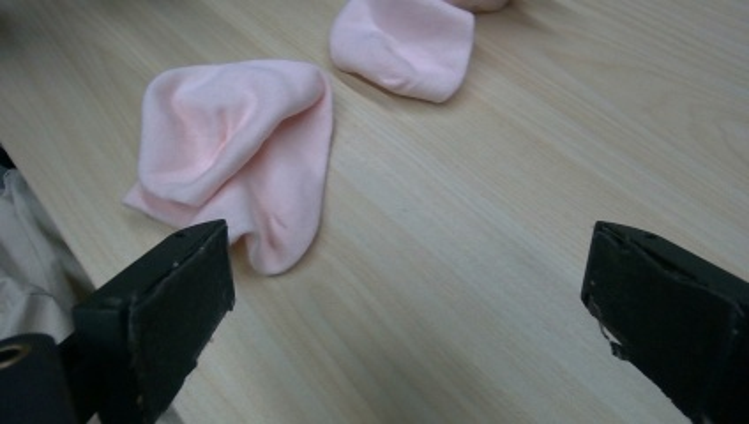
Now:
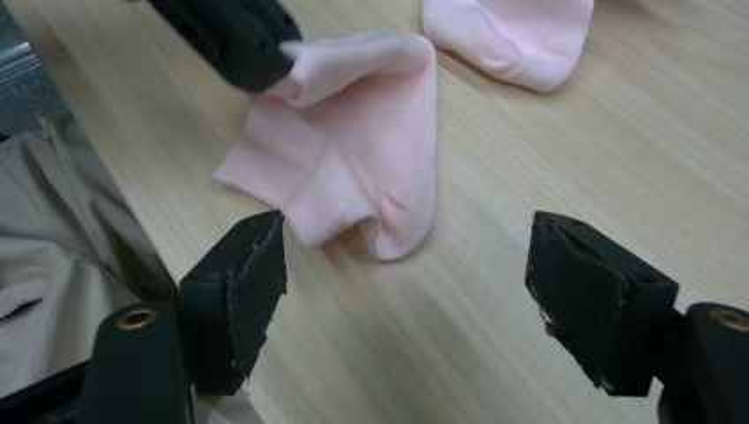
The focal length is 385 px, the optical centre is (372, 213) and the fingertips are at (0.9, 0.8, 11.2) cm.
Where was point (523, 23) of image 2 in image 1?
[419, 44]
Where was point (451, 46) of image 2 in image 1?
[355, 69]
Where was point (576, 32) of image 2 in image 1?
[463, 47]
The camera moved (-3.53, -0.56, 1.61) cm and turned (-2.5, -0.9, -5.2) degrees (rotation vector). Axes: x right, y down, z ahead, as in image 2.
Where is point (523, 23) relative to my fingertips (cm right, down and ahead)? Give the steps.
Same point in image 1: (419, 44)
Lens distortion: small
Without the rotation = (419, 44) rotated by (2.5, 0.9, 5.2) degrees = (442, 29)
Disparity in x = 442 - 523 = -81 px
Pixels from centre = 442 - 372 = 70 px
Depth = (focal length * move right - pixels from centre * move ahead) / disparity = (385 * (-3.53) - 70 * 1.61) / (-81) = (-1359.05 - 112.7) / (-81) = -1471.75 / (-81) = 18.2 cm
Right of the camera = (x - centre x) * depth / focal length = (523 - 372) * 18.2 / 385 = 7.1 cm
Down from the camera = (y - centre y) * depth / focal length = (23 - 213) * 18.2 / 385 = -9.0 cm
Offset = (right, down, depth) - fingertips = (7.1, -9.0, 18.2) - (0.9, 0.8, 11.2) = (6.2, -9.8, 7.0) cm
If I closed now, would that point be between the fingertips? no
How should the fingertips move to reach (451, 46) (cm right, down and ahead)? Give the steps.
Same point in image 1: (355, 69)
Lens distortion: small
Without the rotation = (355, 69) rotated by (2.5, 0.9, 5.2) degrees = (375, 49)
Disparity in x = 375 - 451 = -76 px
Pixels from centre = 375 - 372 = 3 px
Depth = (focal length * move right - pixels from centre * move ahead) / disparity = (385 * (-3.53) - 3 * 1.61) / (-76) = (-1359.05 - 4.83) / (-76) = -1363.88 / (-76) = 17.9 cm
Right of the camera = (x - centre x) * depth / focal length = (451 - 372) * 17.9 / 385 = 3.7 cm
Down from the camera = (y - centre y) * depth / focal length = (46 - 213) * 17.9 / 385 = -7.8 cm
Offset = (right, down, depth) - fingertips = (3.7, -7.8, 17.9) - (0.9, 0.8, 11.2) = (2.8, -8.6, 6.7) cm
If I closed now, would that point be between the fingertips? no
